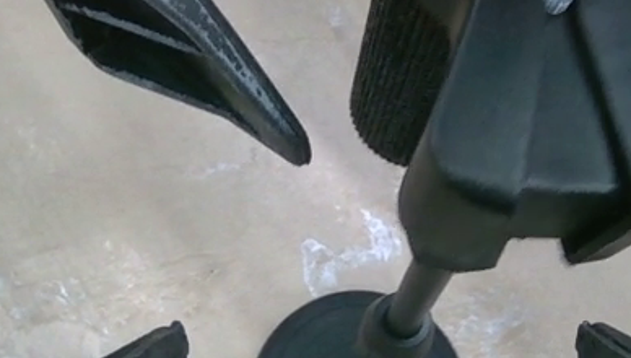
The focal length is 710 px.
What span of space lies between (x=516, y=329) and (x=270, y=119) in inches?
10.12

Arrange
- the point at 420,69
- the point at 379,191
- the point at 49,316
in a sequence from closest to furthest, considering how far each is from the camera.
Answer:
the point at 420,69 < the point at 49,316 < the point at 379,191

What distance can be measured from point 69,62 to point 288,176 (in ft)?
0.501

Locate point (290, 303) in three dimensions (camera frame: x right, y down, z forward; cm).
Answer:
(-1.2, 6.6, 38.2)

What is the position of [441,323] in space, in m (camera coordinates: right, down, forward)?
(0.069, 0.078, 0.378)

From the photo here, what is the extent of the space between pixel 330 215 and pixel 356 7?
0.506 ft

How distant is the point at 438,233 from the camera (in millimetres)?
93

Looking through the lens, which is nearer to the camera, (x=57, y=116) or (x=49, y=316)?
(x=49, y=316)

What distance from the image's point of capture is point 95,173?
413 mm

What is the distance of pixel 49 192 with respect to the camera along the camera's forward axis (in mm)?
406

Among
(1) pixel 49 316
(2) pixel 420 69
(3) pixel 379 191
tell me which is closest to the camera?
(2) pixel 420 69

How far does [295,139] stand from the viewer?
0.577 ft

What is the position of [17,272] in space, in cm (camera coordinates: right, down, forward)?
(-15.3, 4.8, 38.5)

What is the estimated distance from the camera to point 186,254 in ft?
1.288

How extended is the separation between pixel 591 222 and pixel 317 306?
29.3cm

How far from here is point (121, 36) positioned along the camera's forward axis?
204 millimetres

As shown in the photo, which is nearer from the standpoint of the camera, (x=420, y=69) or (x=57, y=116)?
(x=420, y=69)

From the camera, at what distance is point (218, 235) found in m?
0.398

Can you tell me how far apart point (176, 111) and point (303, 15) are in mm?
107

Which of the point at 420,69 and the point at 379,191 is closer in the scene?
the point at 420,69

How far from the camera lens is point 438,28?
0.448 feet

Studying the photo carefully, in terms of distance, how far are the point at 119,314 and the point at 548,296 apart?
232mm

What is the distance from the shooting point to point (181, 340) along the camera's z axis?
0.482 ft
